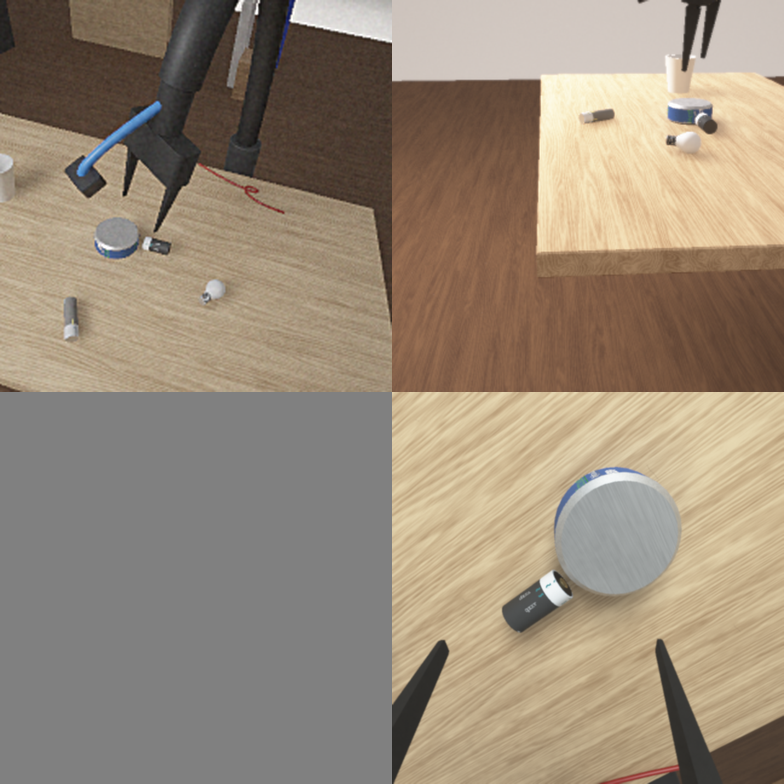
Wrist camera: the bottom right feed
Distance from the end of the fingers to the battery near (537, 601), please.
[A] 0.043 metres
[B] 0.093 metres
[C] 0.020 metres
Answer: [B]
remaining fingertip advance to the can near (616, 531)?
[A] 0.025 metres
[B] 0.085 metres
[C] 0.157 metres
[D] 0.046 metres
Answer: [B]
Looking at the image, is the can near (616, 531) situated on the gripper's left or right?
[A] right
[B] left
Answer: [A]
